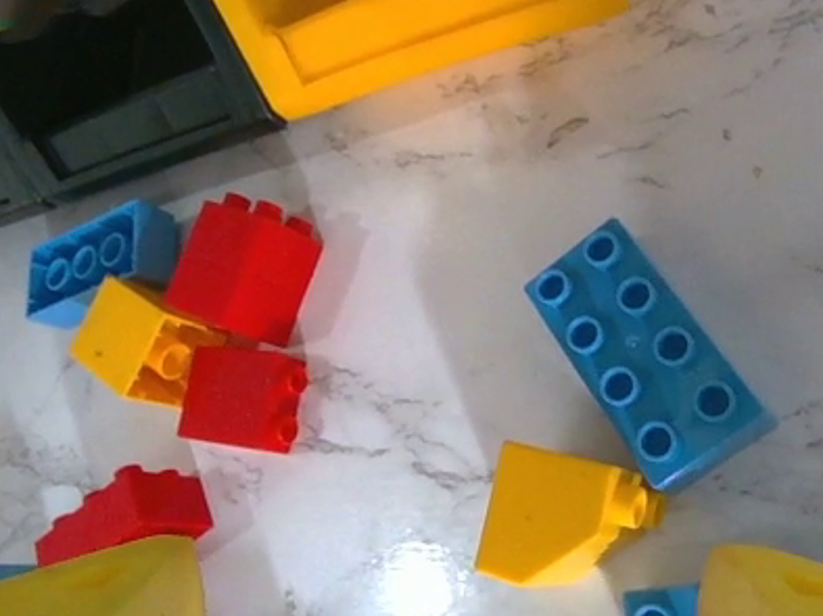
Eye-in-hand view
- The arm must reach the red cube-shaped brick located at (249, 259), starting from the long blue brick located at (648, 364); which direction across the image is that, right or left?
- Left
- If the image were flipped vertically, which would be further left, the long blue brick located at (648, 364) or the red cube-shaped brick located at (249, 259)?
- The red cube-shaped brick
